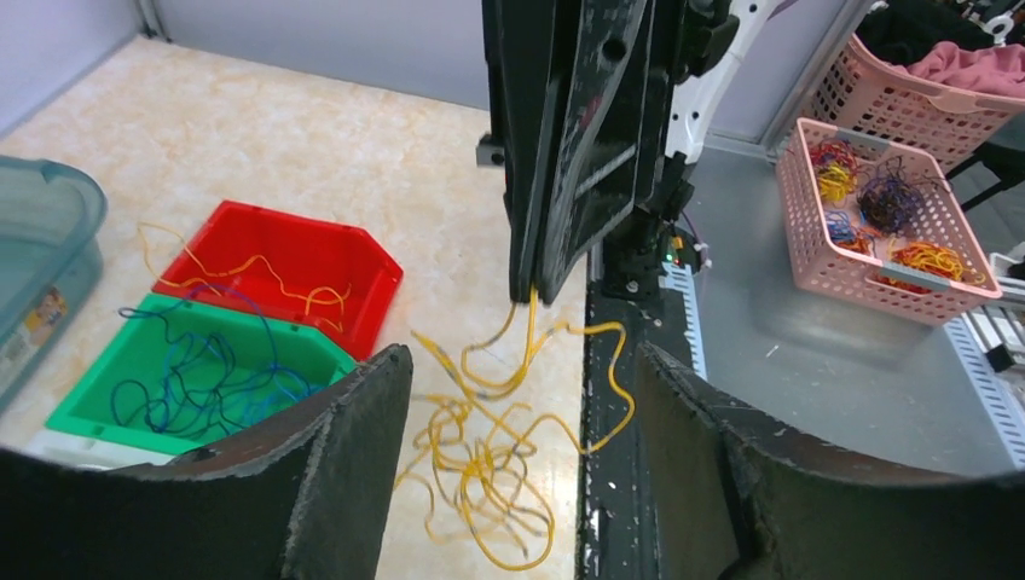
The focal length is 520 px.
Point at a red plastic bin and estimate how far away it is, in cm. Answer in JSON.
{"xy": [318, 253], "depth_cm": 52.3}
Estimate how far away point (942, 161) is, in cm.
82.6
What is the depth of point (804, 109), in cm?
89.0
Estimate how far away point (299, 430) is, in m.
0.084
